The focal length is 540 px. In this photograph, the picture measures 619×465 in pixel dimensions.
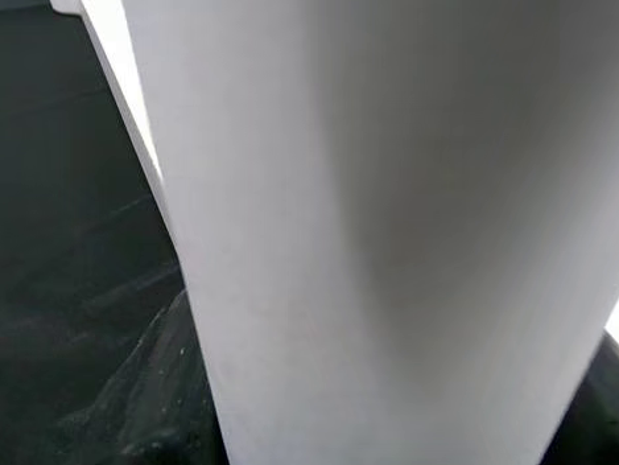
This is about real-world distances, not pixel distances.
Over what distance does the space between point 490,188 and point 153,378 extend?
0.043 metres

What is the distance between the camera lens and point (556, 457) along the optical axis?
6.1 cm

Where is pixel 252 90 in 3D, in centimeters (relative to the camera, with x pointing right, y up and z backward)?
(-0.5, 1.2, -4.6)

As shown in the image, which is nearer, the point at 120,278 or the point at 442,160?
the point at 442,160

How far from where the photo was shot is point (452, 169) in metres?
0.045

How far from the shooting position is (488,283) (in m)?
0.051

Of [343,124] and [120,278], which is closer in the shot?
[343,124]

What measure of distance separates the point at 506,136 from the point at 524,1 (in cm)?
1.0

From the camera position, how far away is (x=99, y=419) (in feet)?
0.198

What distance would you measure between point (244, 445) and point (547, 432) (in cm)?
3.4

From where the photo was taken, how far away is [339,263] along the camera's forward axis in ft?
0.171

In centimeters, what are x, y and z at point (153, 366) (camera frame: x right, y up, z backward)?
(-1.9, -1.6, -6.4)

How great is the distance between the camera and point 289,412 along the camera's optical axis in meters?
0.057

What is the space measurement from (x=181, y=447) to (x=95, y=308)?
0.544ft

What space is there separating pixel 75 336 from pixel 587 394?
18.1 centimetres

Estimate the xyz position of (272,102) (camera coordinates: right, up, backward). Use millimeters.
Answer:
(-3, 11, -46)

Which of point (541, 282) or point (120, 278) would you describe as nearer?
point (541, 282)

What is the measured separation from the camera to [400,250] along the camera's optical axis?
0.050 metres

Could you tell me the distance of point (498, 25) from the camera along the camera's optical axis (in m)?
0.039

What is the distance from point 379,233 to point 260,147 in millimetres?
13

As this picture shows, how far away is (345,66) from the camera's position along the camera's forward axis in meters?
0.043
